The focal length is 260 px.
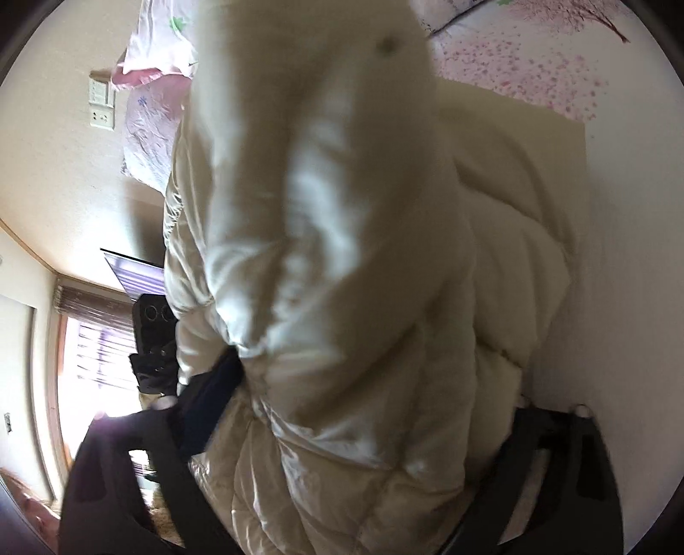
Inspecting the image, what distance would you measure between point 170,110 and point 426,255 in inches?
19.11

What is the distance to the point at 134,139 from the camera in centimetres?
35.3

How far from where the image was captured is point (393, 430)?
2.38 inches

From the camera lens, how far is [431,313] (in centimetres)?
6.0

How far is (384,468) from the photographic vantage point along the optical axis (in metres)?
0.061

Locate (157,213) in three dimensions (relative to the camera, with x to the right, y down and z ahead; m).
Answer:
(-0.682, -0.240, 0.788)

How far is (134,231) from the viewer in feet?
2.768

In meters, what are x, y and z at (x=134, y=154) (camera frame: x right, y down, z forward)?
(-0.448, -0.269, 0.391)

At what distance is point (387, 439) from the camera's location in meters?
0.060

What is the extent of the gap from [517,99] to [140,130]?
57.7cm

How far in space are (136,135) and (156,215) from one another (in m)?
0.534

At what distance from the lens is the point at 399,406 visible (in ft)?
0.197

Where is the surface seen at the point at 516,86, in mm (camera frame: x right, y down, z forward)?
(109, -119, 101)

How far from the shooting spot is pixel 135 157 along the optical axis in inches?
15.75

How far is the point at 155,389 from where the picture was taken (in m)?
0.210
